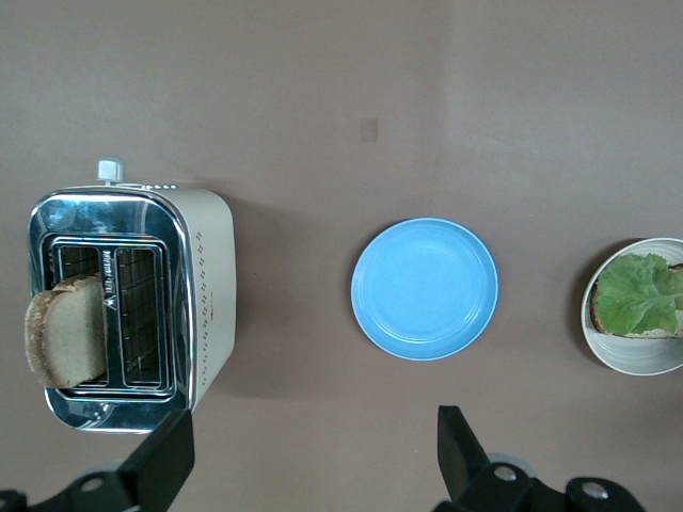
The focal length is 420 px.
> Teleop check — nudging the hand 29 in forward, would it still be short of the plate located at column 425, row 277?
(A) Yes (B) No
B
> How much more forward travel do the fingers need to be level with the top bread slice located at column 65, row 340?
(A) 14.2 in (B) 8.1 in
B
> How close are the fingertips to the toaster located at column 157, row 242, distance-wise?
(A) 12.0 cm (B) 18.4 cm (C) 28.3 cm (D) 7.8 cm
C
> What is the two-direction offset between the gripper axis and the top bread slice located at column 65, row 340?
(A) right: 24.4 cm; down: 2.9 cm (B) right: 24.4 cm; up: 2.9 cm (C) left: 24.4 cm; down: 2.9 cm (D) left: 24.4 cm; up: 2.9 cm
C
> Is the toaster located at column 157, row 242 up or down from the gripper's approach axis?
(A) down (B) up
B
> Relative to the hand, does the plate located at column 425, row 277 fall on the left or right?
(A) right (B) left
A
